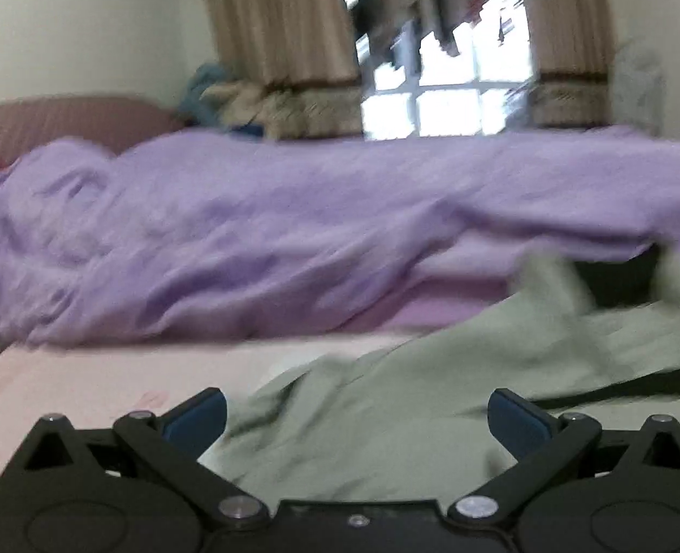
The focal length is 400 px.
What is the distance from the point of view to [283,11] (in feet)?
6.03

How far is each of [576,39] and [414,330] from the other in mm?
2433

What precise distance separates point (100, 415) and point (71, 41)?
5.717 ft

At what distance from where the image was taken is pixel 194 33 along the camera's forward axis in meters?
2.00

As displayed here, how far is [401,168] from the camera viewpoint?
0.53 m

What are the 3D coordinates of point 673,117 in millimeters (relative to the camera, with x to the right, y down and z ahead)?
(1820, -915, 1508)

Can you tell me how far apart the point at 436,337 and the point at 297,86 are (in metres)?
2.07

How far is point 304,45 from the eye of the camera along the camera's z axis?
1914 mm

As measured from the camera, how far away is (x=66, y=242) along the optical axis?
0.48 m

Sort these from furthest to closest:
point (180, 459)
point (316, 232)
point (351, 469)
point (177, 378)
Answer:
point (316, 232)
point (177, 378)
point (351, 469)
point (180, 459)

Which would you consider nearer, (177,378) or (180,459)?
(180,459)

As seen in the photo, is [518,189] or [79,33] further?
[79,33]

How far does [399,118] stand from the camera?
296.2 cm

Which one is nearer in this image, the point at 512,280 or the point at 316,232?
the point at 512,280

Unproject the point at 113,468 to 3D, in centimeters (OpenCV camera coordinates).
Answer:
(-5.7, 4.7, 8.0)

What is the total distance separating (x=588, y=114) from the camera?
190.2 cm

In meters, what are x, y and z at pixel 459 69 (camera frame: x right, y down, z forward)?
(0.881, -1.575, 2.653)

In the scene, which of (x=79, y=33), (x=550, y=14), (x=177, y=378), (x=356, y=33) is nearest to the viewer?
(x=177, y=378)

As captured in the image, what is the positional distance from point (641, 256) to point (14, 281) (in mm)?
694

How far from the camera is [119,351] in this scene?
1.093 ft

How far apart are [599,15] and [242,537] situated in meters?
2.76

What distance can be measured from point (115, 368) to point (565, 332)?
1.163ft

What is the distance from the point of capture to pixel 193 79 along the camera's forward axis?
1.99 metres
